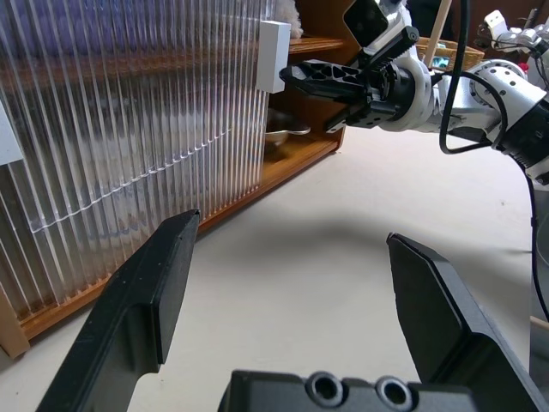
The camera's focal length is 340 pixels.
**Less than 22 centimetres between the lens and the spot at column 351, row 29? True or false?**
false

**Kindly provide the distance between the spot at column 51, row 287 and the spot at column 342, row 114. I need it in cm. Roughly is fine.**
approx. 26 centimetres

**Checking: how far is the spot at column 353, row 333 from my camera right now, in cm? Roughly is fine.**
approx. 25 centimetres

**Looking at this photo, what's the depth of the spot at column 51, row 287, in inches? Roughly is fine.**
approx. 9 inches

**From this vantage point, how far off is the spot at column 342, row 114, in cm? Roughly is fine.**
approx. 30 centimetres

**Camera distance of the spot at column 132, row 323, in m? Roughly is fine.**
approx. 0.07 metres

